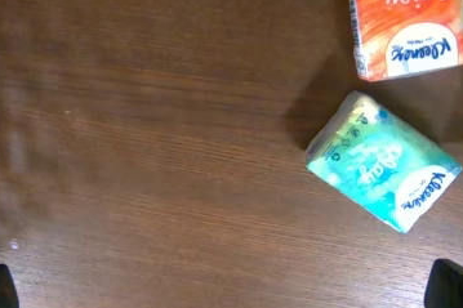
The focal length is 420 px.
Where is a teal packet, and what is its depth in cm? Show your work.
Location: (370, 156)
Edge pixels: (327, 124), (434, 201)
Apparent span = √((434 - 327)² + (201 - 124)²) = 132 px
True span ≈ 7.5 cm
Depth = focal length × true span / apparent span = 420 × 7.5 / 132 = 23.9 cm
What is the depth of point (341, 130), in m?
0.234
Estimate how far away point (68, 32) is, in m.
0.260
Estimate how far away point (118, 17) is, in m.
0.255
